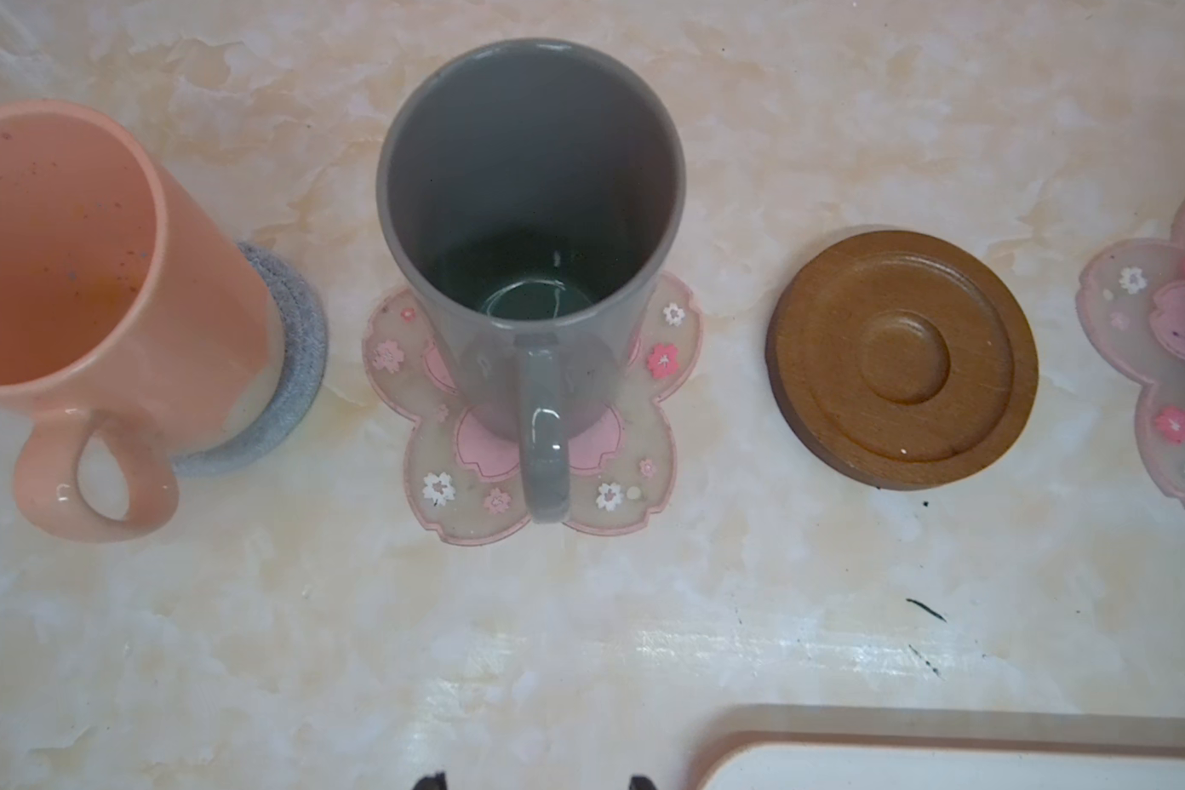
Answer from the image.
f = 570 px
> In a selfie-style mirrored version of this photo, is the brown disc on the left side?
yes
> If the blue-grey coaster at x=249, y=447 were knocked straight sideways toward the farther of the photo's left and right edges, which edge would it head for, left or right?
right
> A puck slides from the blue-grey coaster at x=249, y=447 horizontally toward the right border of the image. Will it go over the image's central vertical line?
yes
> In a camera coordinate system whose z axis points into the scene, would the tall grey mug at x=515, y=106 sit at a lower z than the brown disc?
yes
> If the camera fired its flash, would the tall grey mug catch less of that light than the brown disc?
no
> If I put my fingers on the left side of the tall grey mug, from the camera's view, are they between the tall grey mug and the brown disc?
no
